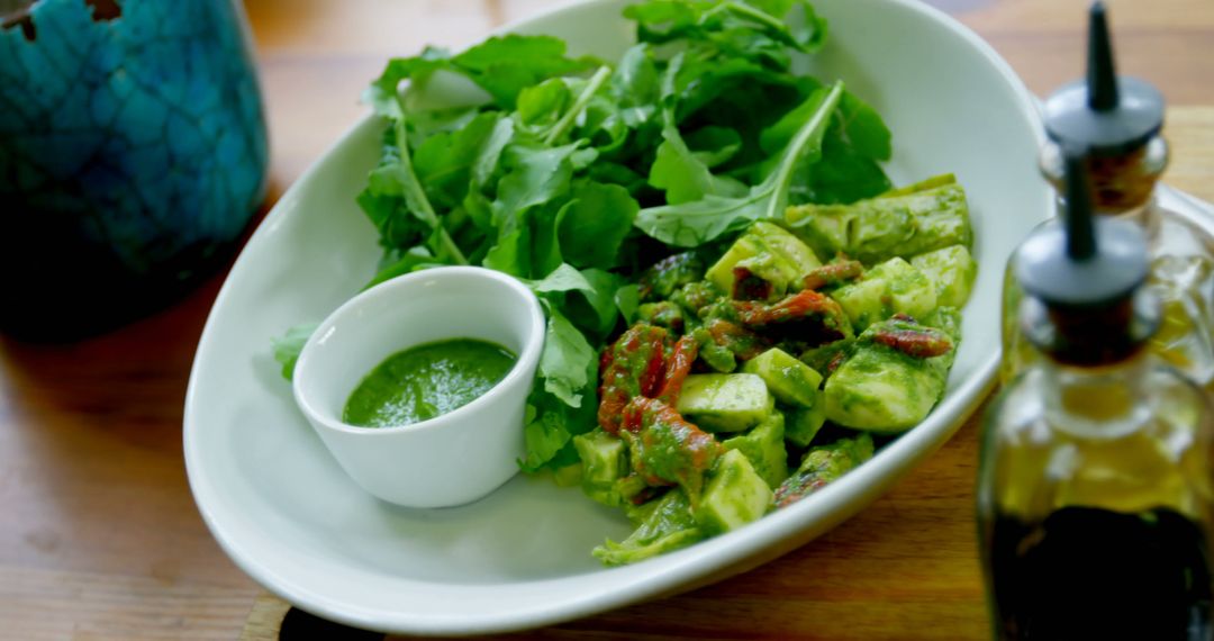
Measured along its longest side, the avocado chunk located at 886,223 is about 50 millimeters.
The breadth of the sun-dried tomato piece located at 631,371 is about 17 millimeters.
A gripper closing on the small white ramekin needs an opening of about 65 millimeters.
The avocado chunk located at 886,223 has a width of 18 millimeters.
The small white ramekin is at a depth of 483 millimeters.
